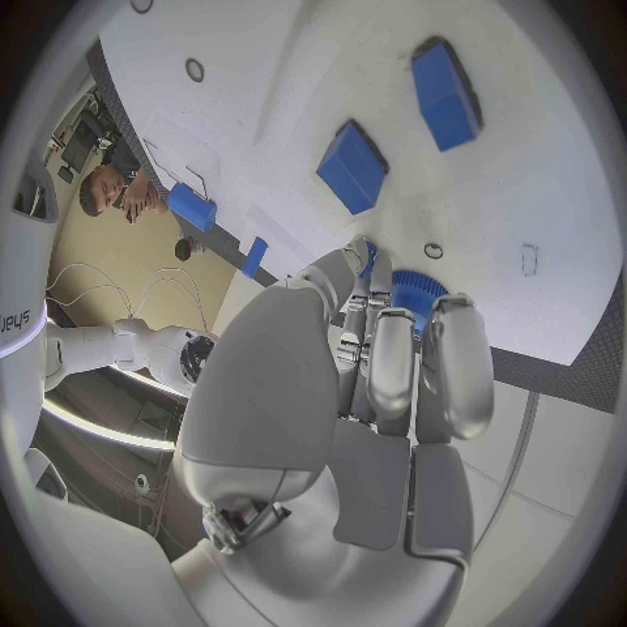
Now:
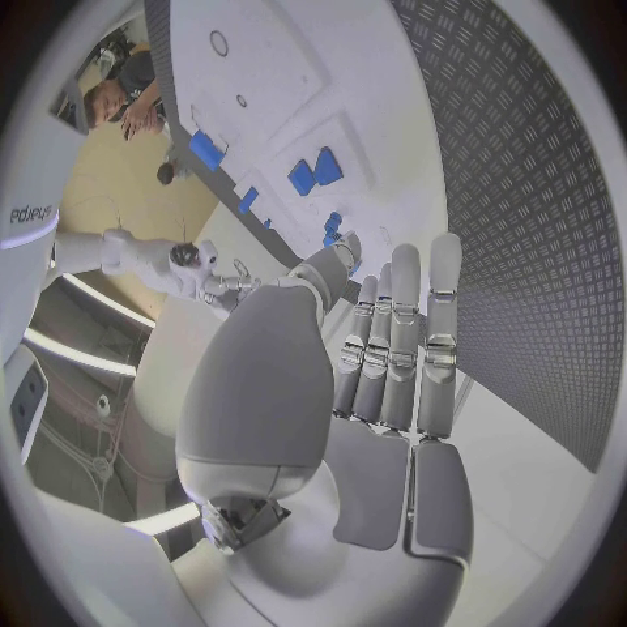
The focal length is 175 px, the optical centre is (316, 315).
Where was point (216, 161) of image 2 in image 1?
[204, 216]
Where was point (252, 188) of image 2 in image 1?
[258, 239]
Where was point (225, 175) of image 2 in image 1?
[224, 233]
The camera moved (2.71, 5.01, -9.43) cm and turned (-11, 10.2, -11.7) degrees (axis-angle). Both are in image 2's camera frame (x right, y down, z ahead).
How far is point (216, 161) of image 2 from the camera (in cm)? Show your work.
Match in image 1: (204, 216)
Lens distortion: too large to triangulate
Estimated depth: about 22.6 cm
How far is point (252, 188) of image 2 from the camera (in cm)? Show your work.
Match in image 1: (258, 239)
Lens distortion: too large to triangulate
Estimated depth: about 25.1 cm
